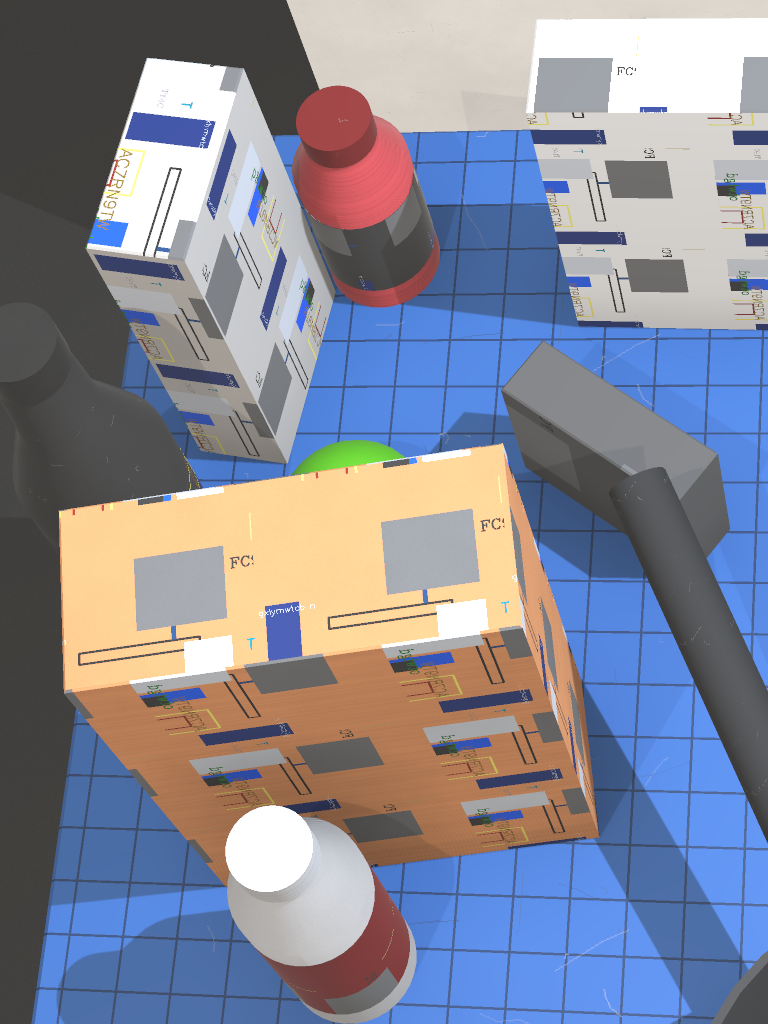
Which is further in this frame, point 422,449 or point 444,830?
point 422,449

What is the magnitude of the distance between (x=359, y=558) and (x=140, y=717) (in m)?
0.092

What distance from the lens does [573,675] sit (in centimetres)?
100.9

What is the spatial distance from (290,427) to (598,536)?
0.451ft

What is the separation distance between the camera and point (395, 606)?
2.737ft

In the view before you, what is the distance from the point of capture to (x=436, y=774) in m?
0.940

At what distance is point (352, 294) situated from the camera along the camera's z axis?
1131 mm

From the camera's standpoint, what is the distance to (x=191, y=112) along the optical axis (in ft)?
3.219

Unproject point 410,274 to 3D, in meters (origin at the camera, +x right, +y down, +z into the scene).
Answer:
(0.011, -0.100, 1.117)

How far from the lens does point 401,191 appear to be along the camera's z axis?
106.9cm

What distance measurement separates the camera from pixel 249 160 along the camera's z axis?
1.007 m

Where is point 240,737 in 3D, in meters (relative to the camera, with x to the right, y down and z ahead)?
(-0.048, 0.076, 0.892)

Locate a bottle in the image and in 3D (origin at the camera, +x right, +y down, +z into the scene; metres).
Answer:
(318, 914), at (-0.022, 0.137, 0.907)

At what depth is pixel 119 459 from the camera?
3.087ft

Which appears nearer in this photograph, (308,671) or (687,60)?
(308,671)

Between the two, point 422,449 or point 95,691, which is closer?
point 95,691

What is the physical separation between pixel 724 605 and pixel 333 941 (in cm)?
17.9

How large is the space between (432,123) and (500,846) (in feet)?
2.166
